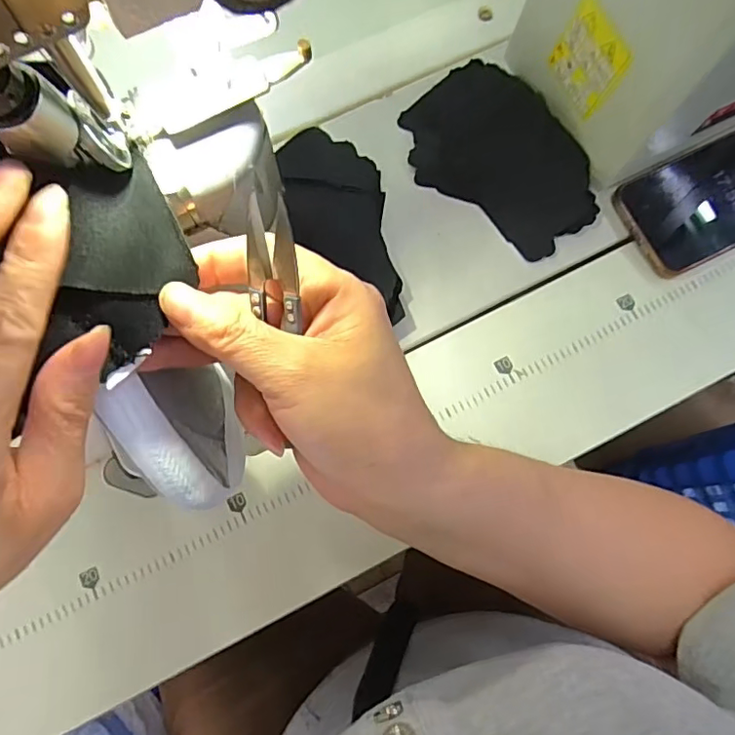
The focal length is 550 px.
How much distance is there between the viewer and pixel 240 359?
0.636 ft

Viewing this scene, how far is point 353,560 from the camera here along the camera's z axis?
1.132ft

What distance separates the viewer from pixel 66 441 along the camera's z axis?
182 mm

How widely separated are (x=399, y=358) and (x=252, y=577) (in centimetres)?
20.8

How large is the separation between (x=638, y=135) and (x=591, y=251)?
8.1cm

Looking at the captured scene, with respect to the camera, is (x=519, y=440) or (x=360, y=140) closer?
(x=519, y=440)

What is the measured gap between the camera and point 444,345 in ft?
1.25

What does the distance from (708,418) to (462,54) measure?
101.9 centimetres

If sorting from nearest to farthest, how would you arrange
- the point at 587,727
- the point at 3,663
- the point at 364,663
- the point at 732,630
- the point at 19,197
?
the point at 19,197, the point at 587,727, the point at 732,630, the point at 3,663, the point at 364,663

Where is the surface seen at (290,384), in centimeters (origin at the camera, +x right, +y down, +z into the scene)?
(-2.7, 0.6, 19.1)

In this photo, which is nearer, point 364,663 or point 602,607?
point 602,607

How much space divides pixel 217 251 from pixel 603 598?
0.745 ft

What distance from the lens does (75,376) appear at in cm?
18.0

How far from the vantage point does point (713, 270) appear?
388 mm

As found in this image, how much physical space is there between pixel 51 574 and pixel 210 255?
0.26 metres

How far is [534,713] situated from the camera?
0.20 meters

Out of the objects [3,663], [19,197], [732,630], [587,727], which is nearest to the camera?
[19,197]

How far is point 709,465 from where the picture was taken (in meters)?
0.62

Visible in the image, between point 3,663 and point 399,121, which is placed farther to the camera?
point 399,121

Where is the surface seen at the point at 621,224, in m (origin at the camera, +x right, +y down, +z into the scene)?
(0.183, -0.103, 0.395)

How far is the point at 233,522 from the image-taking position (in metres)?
0.35

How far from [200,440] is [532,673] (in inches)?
6.68

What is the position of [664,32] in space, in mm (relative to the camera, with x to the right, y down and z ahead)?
(155, -175, 286)
